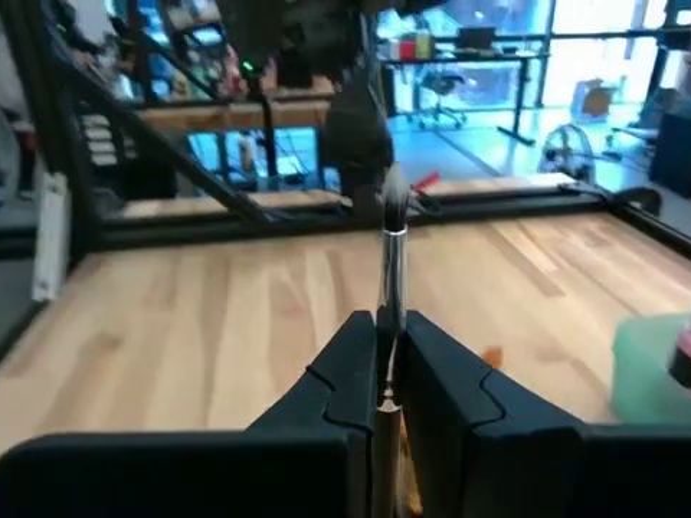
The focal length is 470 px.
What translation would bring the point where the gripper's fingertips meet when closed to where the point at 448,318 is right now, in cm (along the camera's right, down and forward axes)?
(8.7, 4.0, 34.0)

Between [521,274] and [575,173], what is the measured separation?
2.173 metres

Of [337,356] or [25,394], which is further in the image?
[25,394]

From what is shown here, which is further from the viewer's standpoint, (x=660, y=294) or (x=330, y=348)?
(x=660, y=294)

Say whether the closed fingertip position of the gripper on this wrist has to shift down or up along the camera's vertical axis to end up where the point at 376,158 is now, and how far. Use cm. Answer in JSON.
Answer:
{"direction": "up", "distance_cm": 14.6}

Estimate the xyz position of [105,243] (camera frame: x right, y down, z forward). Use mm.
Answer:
(-306, -20, 598)

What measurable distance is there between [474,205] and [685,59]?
12.067 ft

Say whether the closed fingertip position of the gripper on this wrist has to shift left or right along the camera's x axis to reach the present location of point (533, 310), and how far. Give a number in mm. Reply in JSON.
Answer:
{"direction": "right", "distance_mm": 174}

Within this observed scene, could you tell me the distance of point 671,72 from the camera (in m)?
3.636

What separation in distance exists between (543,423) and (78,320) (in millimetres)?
501

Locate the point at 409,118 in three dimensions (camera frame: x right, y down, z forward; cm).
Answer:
(65.2, -142.2, 469.7)

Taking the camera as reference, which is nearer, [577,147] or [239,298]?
[239,298]

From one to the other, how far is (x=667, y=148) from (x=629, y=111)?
1.525 metres

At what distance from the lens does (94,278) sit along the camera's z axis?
53.9 cm

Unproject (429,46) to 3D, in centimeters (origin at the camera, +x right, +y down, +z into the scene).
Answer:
(70.4, -177.0, 384.3)

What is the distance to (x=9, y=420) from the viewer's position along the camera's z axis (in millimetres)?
347

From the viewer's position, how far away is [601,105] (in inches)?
176.33

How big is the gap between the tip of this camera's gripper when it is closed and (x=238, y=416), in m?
0.273

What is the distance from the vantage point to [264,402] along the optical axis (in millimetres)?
359

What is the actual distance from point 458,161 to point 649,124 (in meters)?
1.648

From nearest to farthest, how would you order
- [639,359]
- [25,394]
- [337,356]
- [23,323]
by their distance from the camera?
[337,356] → [639,359] → [25,394] → [23,323]

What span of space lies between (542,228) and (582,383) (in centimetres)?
31.2

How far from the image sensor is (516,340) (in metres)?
0.416

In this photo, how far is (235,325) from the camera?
450mm

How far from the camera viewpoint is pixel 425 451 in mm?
80

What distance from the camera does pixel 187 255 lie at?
1.924ft

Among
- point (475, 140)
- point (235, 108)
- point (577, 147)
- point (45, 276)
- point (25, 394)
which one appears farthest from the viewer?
point (475, 140)
